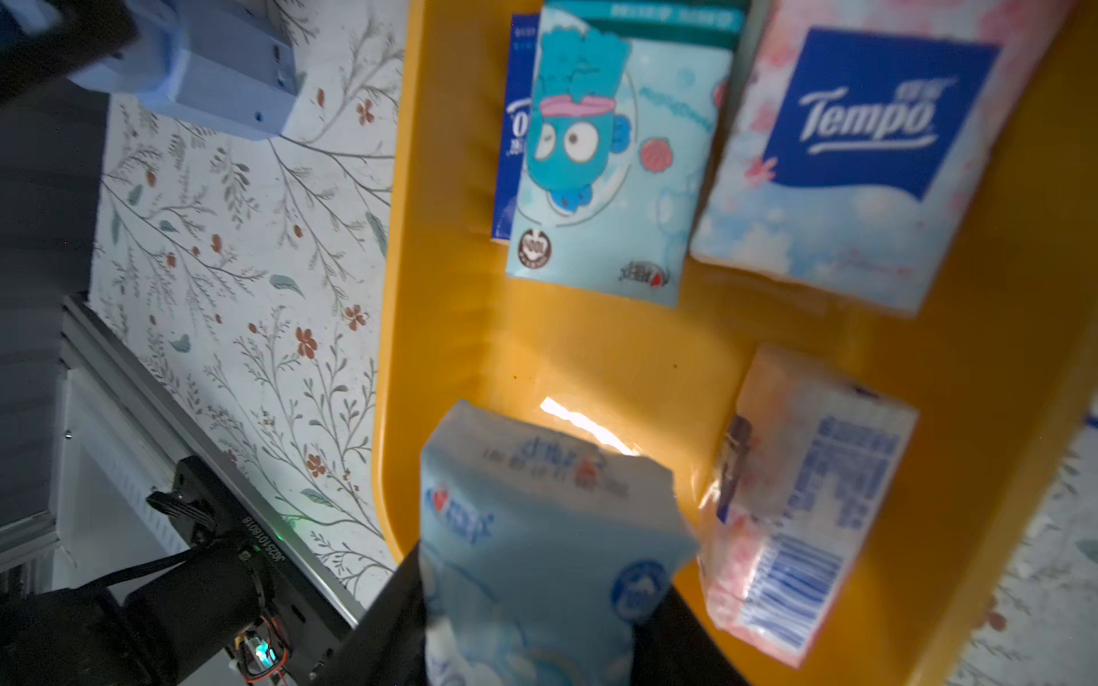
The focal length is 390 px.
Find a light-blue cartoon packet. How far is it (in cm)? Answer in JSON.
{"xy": [631, 72], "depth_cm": 9.8}
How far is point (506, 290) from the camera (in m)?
0.18
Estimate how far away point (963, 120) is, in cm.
7.6
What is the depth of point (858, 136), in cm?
8.2
